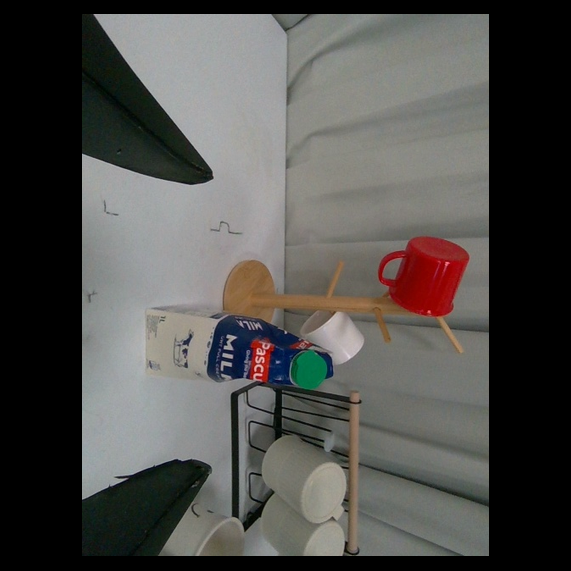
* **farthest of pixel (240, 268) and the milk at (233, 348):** pixel (240, 268)
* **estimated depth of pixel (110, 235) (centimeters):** 34.6
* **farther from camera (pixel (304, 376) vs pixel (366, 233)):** pixel (366, 233)
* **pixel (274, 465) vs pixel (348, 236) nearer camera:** pixel (274, 465)
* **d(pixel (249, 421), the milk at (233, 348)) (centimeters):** 28.6
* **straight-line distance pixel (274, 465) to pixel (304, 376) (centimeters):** 25.5
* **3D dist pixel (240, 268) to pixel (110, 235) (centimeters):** 20.1
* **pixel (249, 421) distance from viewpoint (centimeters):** 53.5
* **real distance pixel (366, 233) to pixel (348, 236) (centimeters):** 3.1
